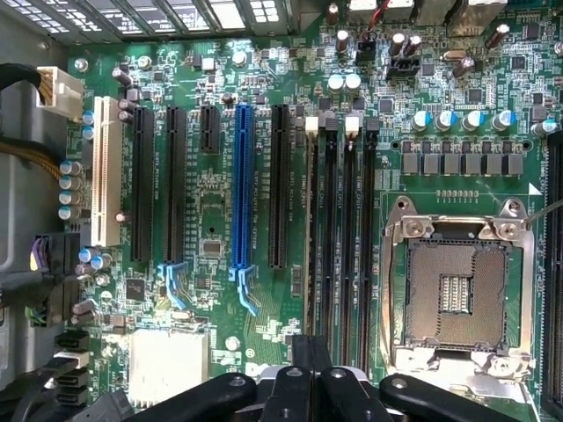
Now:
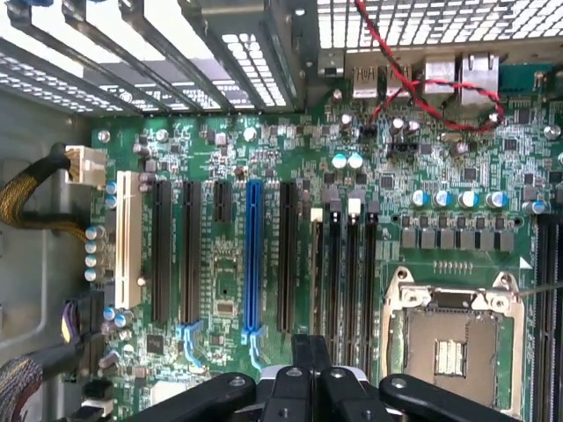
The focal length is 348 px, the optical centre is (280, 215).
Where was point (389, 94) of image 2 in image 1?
[389, 5]
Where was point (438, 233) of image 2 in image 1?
[442, 158]
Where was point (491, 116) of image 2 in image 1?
[498, 28]
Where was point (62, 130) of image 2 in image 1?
[33, 53]
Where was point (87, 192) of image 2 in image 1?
[62, 126]
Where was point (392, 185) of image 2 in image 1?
[392, 109]
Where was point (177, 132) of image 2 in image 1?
[161, 59]
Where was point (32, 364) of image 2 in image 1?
out of view
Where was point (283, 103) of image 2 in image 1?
[276, 18]
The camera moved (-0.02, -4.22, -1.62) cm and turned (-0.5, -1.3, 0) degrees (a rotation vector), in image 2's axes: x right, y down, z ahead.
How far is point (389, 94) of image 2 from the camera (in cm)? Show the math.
In image 1: (389, 5)
Lens distortion: small
Corrected for the turn = (389, 5) rotated by (0.5, 1.3, 0) degrees = (398, -1)
Shift in y = -1 - 94 = -95 px
Pixels from centre = -1 - 215 = -216 px
Depth = (focal length · move down - pixels from centre · move ahead) / shift = (348 · (-4.22) - (-216) · (-1.62)) / (-95) = (-1468.56 - 349.92) / (-95) = -1818.48 / (-95) = 19.1 cm
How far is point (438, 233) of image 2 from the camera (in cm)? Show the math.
In image 1: (442, 158)
Lens distortion: small
Corrected for the turn = (442, 158) rotated by (0.5, 1.3, 0) degrees = (452, 154)
Shift in y = 154 - 233 = -79 px
Pixels from centre = 154 - 215 = -61 px
Depth = (focal length · move down - pixels from centre · move ahead) / shift = (348 · (-4.22) - (-61) · (-1.62)) / (-79) = (-1468.56 - 98.82) / (-79) = -1567.38 / (-79) = 19.8 cm
